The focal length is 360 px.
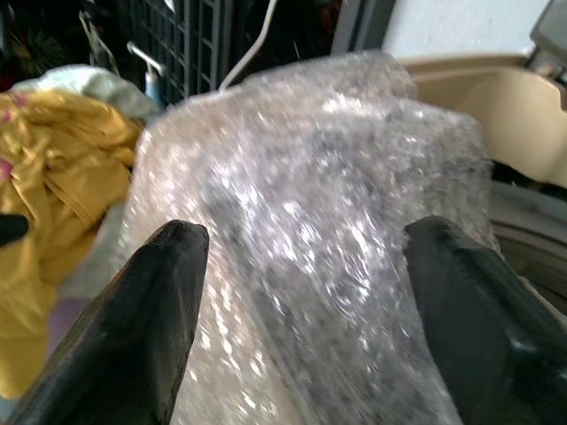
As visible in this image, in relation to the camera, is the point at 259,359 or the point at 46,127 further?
the point at 46,127

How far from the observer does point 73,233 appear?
0.409 metres

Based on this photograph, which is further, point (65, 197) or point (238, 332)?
point (65, 197)

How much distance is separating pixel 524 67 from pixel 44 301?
0.549 m

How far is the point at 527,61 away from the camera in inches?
14.05

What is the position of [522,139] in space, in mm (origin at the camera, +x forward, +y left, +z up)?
(374, -244, 71)

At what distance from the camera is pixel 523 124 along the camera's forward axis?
1.200ft

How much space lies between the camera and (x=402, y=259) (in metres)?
0.107

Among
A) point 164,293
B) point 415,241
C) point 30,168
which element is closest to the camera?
point 164,293

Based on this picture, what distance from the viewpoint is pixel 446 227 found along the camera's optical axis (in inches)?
3.43

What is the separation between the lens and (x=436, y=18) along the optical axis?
2.109 ft

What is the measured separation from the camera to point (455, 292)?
0.243 ft

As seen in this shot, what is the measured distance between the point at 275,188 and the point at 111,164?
1.290ft

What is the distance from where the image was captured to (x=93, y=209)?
0.425 meters

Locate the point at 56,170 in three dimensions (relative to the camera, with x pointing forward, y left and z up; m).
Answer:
(0.425, 0.272, 0.044)

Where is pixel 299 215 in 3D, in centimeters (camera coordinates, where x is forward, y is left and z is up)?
(13.7, -0.5, -0.3)

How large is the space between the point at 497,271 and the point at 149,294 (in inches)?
2.60

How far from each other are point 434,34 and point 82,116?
0.602m

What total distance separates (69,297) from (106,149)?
0.203 metres

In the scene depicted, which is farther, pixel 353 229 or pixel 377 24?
pixel 377 24

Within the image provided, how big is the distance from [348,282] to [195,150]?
0.392 ft

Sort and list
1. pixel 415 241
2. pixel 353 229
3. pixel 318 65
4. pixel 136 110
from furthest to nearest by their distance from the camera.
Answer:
pixel 136 110
pixel 318 65
pixel 353 229
pixel 415 241

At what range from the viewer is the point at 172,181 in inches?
7.87
